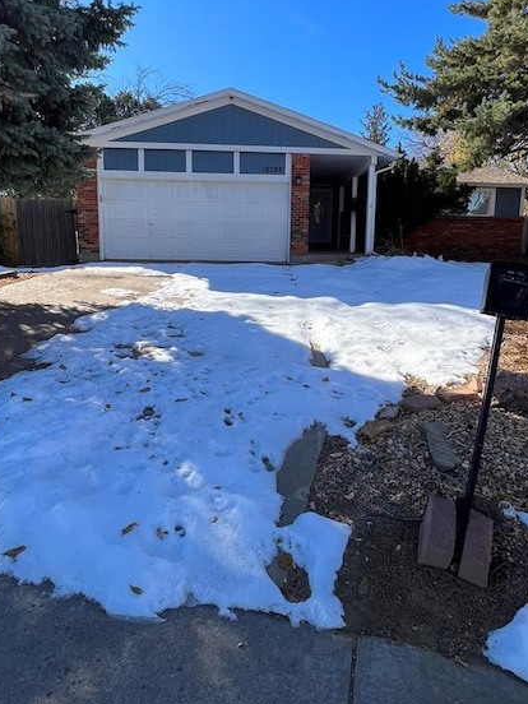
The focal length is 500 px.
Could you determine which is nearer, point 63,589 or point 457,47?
point 63,589

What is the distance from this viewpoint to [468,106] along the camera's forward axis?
39.7ft

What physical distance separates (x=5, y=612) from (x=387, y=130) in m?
36.9

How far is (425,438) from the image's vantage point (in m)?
3.24

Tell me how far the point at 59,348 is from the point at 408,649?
13.5 feet

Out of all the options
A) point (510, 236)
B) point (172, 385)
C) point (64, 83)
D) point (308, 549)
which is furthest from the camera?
point (510, 236)

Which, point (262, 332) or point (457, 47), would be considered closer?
point (262, 332)

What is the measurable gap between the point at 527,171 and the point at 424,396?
22.2 metres

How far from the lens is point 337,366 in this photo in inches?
182

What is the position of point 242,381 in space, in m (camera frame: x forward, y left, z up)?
(4.13, 0.16, -0.22)

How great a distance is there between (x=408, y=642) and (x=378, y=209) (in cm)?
1507

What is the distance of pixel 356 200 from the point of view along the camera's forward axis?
15283 millimetres

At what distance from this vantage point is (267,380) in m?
4.14

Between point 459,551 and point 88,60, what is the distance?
19.9 feet

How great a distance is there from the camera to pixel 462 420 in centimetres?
343

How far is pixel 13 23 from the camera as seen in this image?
4657mm

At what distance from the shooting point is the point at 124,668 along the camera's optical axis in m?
1.88

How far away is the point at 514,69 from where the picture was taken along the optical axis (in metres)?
10.8

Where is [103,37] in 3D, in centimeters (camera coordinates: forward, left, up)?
(578, 194, 382)

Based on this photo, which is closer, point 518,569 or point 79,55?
point 518,569

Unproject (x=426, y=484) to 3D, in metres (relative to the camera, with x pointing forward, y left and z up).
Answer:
(2.84, -0.91, -0.71)

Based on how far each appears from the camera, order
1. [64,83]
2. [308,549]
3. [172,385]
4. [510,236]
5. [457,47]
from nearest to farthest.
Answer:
[308,549]
[172,385]
[64,83]
[457,47]
[510,236]

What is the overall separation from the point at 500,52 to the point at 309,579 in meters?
13.0
